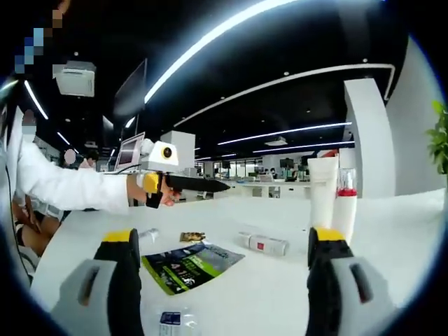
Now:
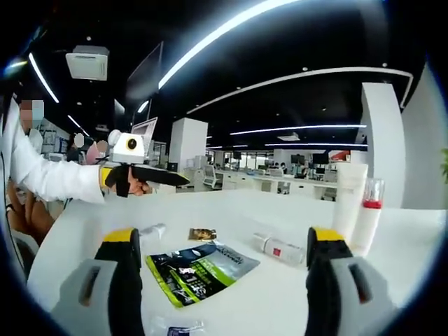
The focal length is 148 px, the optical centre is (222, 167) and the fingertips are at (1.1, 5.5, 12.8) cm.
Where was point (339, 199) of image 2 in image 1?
[313, 194]
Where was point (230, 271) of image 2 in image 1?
[217, 265]
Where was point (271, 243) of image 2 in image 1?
[255, 238]
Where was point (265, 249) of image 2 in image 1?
[249, 245]
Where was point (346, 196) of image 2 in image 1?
[319, 189]
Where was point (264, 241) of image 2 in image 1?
[248, 237]
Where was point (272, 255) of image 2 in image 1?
[256, 249]
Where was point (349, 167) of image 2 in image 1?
[320, 162]
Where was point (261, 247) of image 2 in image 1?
[246, 243]
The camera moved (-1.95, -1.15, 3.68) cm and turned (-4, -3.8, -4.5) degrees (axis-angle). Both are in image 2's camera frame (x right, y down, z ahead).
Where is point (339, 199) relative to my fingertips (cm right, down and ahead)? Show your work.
Same point in image 1: (313, 194)
Lens distortion: too large to triangulate
Estimated depth ≈ 18.1 cm
Right of the camera ≈ 19.1 cm
Down from the camera ≈ 5.4 cm
Offset = (right, down, depth) − fingertips = (19.1, 5.4, 18.1) − (1.1, 5.5, 12.8) = (18.0, -0.1, 5.3) cm
If I closed now, would that point be between the fingertips? no
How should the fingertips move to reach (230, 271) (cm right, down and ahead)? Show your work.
Same point in image 1: (217, 265)
Lens distortion: too large to triangulate
Estimated depth ≈ 19.1 cm
Right of the camera ≈ 1.2 cm
Down from the camera ≈ 16.6 cm
Offset = (right, down, depth) − fingertips = (1.2, 16.6, 19.1) − (1.1, 5.5, 12.8) = (0.1, 11.1, 6.3) cm
If I closed now, would that point be between the fingertips? no
